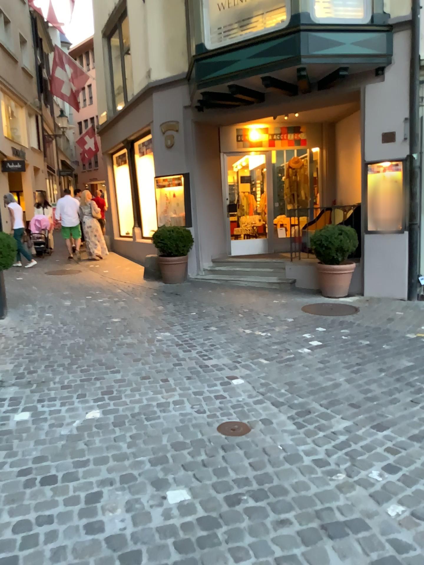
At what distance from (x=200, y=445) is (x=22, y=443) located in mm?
1030

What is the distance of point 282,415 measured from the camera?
3033 millimetres

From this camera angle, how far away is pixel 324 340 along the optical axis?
4.62m

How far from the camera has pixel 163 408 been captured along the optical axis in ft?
10.4

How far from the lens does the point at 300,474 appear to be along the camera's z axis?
234cm

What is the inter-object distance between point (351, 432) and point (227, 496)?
963mm

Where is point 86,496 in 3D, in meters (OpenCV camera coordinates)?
(-0.59, 1.03, 2.19)

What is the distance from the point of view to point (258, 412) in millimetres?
3082

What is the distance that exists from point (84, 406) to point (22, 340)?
199 centimetres

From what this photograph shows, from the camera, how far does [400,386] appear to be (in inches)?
135

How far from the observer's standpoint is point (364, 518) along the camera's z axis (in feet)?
6.54

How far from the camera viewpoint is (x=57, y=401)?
3.28 metres

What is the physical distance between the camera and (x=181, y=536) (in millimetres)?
1912

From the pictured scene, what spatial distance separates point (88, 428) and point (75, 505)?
770 mm

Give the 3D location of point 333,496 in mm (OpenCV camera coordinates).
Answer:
(562, 1013, 2148)

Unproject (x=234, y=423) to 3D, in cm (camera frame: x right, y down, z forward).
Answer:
(14, 92, 292)
